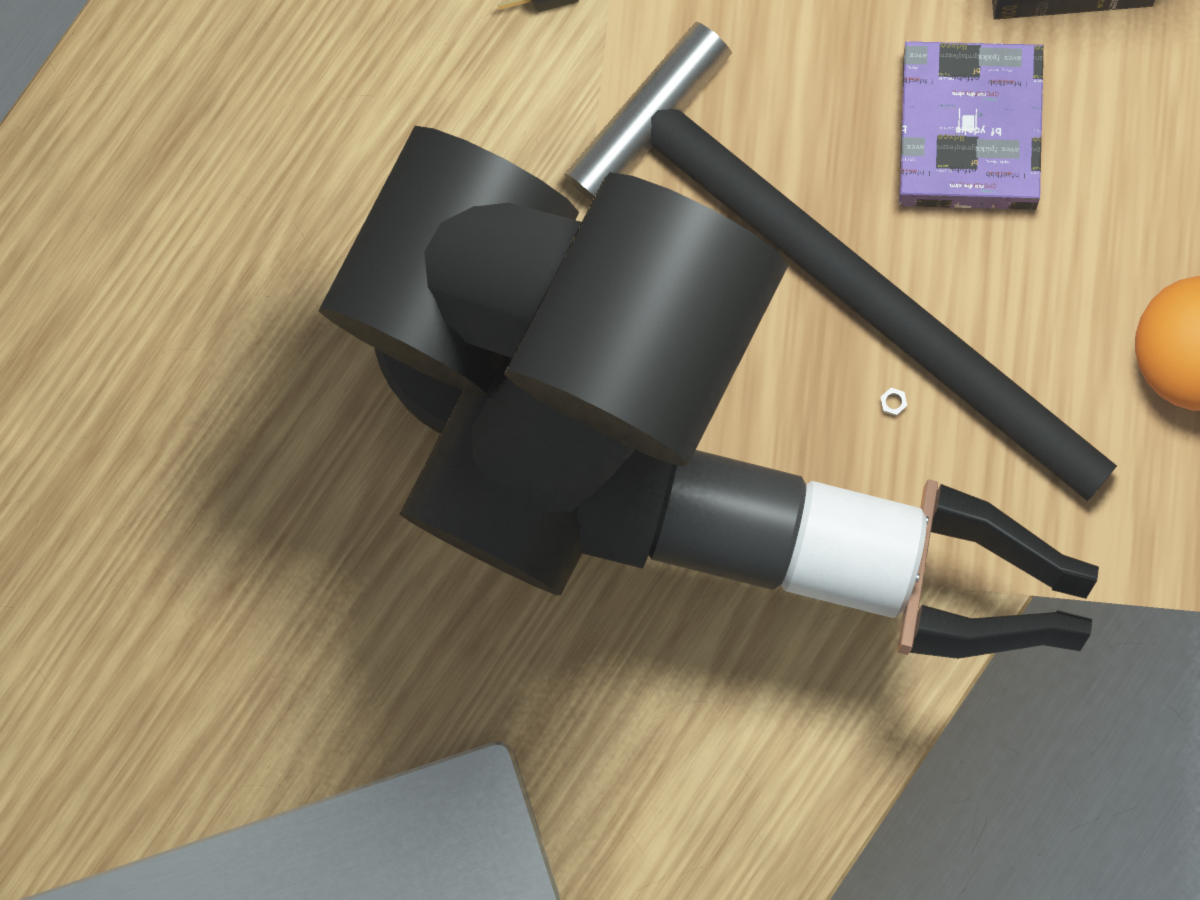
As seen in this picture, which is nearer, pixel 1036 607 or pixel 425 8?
pixel 425 8

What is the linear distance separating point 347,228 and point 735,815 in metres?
0.384

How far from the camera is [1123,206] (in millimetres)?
1696

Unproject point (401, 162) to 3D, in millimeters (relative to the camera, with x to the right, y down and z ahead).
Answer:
(-95, -137, 1495)

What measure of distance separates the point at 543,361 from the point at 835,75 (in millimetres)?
430

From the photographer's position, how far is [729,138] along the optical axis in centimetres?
171.5

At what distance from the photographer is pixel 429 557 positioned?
66.62 inches

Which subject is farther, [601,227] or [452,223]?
[452,223]

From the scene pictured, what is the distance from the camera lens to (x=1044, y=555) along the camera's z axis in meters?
1.584

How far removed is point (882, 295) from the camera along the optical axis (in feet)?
5.482

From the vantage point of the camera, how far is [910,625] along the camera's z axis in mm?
1557

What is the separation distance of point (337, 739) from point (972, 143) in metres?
0.466

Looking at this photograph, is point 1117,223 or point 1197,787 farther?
point 1197,787

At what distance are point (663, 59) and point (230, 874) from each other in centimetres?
49.6

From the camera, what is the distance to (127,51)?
1744 mm

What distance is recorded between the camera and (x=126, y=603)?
66.89 inches

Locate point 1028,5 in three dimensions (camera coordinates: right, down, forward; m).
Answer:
(0.231, -0.240, 1.691)
